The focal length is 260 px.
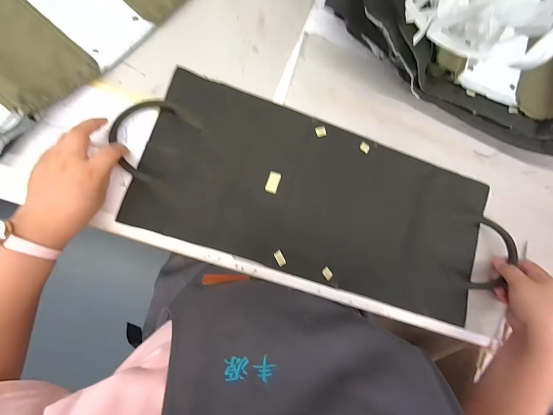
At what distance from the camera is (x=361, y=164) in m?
0.392

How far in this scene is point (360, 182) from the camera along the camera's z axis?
15.25 inches

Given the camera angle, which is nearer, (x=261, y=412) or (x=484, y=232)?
(x=261, y=412)

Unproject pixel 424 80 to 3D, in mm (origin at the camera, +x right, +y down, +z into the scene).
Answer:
(221, -190, 381)

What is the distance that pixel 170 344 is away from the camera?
7.80 inches

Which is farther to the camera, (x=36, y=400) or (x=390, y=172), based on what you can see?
(x=390, y=172)

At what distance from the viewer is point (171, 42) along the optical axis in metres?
0.366

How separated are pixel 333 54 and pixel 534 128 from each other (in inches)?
13.23

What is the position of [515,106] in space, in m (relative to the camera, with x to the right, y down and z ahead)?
(0.365, -0.154, 0.392)

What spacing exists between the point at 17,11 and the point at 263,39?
323mm

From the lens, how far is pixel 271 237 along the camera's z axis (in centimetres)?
36.6

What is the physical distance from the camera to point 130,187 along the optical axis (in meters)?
0.345

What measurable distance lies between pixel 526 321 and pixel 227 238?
1.334 ft

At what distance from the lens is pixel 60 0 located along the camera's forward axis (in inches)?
13.58

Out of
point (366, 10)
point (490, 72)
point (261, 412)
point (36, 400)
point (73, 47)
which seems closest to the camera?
point (261, 412)

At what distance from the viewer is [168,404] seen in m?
0.157

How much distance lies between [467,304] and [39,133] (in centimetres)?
66.3

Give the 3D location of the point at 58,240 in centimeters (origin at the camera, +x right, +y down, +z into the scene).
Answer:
(-24.2, 3.6, 28.4)

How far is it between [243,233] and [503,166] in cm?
44.7

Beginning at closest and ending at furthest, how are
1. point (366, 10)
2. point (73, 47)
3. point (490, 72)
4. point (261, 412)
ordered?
point (261, 412) < point (366, 10) < point (73, 47) < point (490, 72)

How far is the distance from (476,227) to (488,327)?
0.524 ft

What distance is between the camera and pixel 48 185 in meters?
0.280
